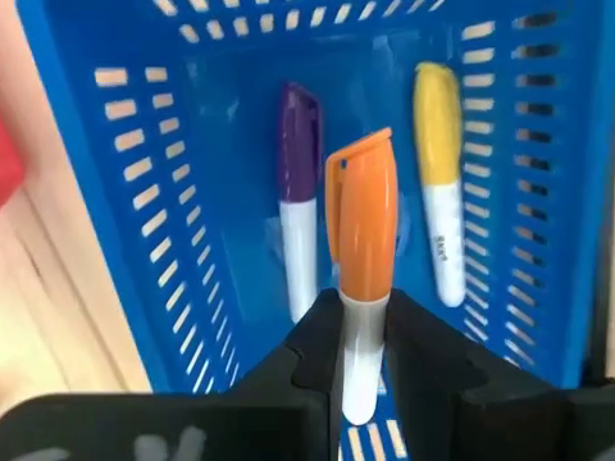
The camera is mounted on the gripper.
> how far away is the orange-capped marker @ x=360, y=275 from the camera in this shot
0.091m.
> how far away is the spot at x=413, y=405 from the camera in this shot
0.079m.
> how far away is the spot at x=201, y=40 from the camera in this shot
0.118m.
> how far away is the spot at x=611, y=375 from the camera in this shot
0.173m.
